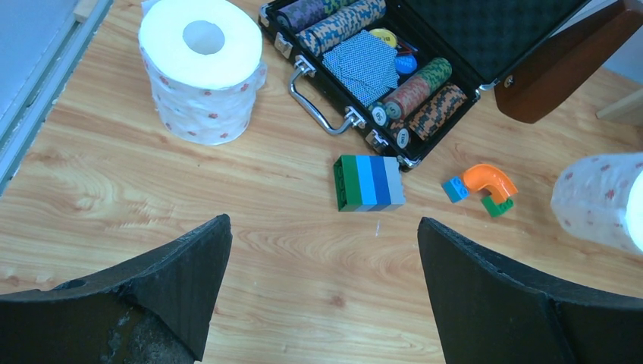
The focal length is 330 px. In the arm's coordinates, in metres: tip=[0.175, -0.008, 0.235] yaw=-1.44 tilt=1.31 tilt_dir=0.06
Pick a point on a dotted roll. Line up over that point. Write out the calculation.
Dotted roll: at (412, 94)
Going straight down, the gripper lands at: (263, 280)
Gap right in the image ≈ 0.175 m
Gap up in the image ≈ 0.251 m
Image right, in the arm's axes = (cos(yaw), sin(yaw)) = (cos(-1.44), sin(-1.44)) = (0.130, -0.991)
Image up, in the arm's axes = (-sin(yaw), cos(yaw)) = (0.991, 0.130)
Move = gap right × image right + gap up × image up = 0.175 × (0.130, -0.991) + 0.251 × (0.991, 0.130) = (0.271, -0.141) m
Goal = tip + move = (0.175, -0.008) + (0.271, -0.141) = (0.446, -0.149) m
Length of the move = √(0.271² + (-0.141)²) = 0.305 m
Lined up before moving (within 0.02 m)? 0.305 ≥ 0.02, so no
